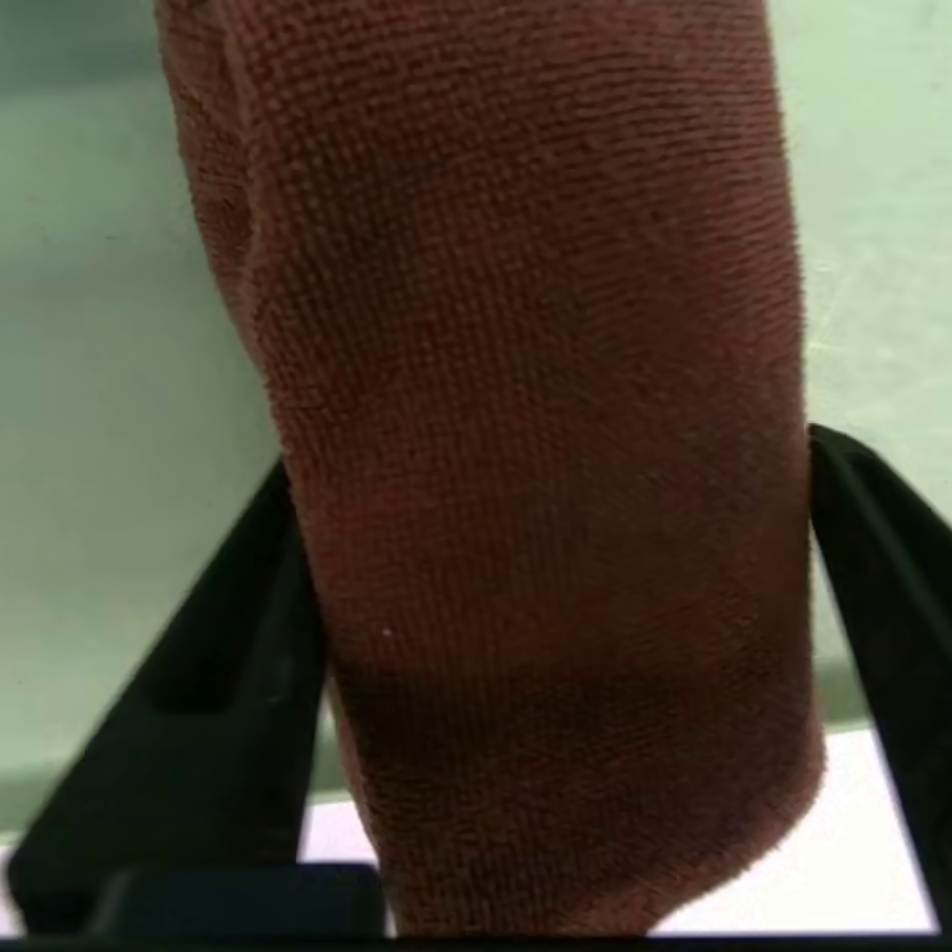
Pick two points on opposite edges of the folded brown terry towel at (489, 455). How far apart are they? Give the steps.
True size ~ 6.1 cm
Edge pixels: (290, 480), (804, 417)
Size in the image = sqrt((804 - 290)**2 + (480 - 417)**2) = 518 px
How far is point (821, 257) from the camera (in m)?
0.144
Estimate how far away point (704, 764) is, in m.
0.109
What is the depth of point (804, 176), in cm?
14.0
